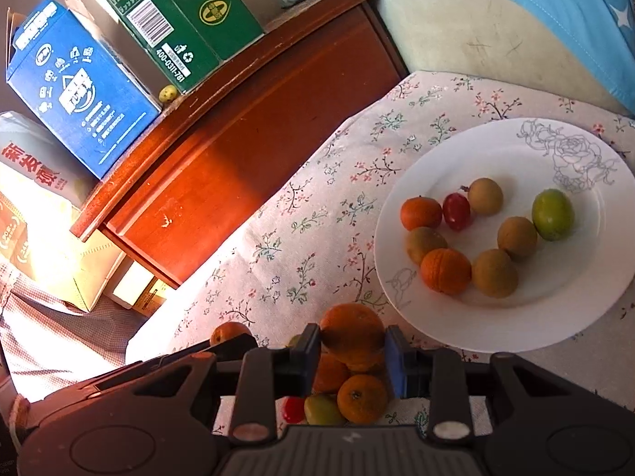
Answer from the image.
**Which sits in front relative to the camera, the blue cushion or the blue carton at pixel [82, 92]?
A. the blue cushion B. the blue carton**
A

**What's the depth to the red wooden cabinet?
A. 169.9 cm B. 81.3 cm C. 18.6 cm D. 38.9 cm**
D

**Checking: how far is the red fruit at pixel [457, 211] from my camera right now?
A. 9.1 cm B. 5.7 cm C. 14.6 cm D. 23.4 cm**
D

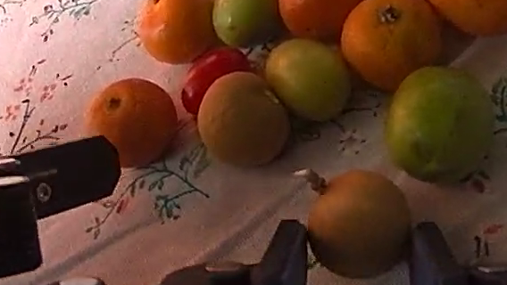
**Which sits in front relative to the camera, the small red tomato or the large green fruit at pixel [440, 122]?
A. the large green fruit B. the small red tomato**
A

**What's the depth to the brown stemmed fruit at pixel [360, 223]?
A. 22.9 cm B. 13.8 cm C. 8.3 cm**
B

